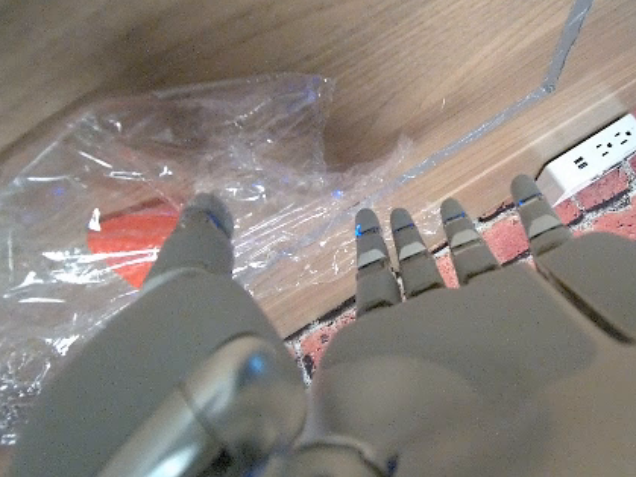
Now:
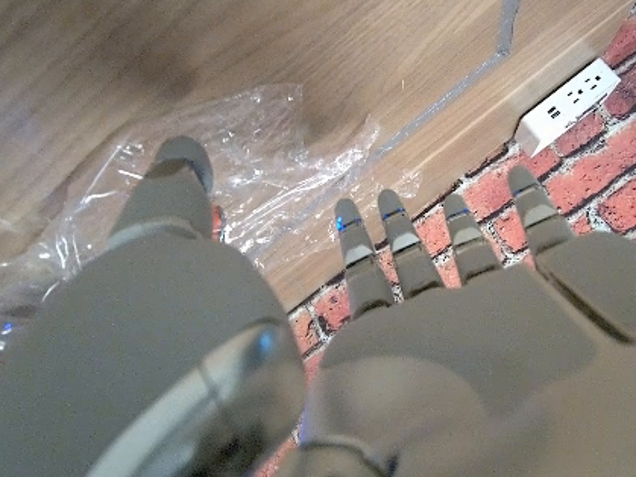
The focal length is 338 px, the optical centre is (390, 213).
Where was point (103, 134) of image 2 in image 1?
[66, 99]
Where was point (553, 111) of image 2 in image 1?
[580, 162]
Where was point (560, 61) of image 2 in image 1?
[595, 110]
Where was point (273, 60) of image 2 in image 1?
[306, 40]
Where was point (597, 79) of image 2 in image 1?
[627, 135]
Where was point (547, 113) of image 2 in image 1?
[573, 163]
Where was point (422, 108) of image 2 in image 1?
[456, 136]
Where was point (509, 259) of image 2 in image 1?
hidden
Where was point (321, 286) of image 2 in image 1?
[311, 321]
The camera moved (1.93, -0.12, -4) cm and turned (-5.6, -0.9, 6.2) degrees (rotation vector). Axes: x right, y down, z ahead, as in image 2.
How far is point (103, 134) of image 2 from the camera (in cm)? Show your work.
Match in image 1: (66, 99)
Lens distortion: small, but non-square pixels can throw off triangulation
Estimated depth ≈ 14.3 cm
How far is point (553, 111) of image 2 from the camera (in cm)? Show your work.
Match in image 1: (580, 162)
Lens distortion: small, but non-square pixels can throw off triangulation
Estimated depth ≈ 47.8 cm
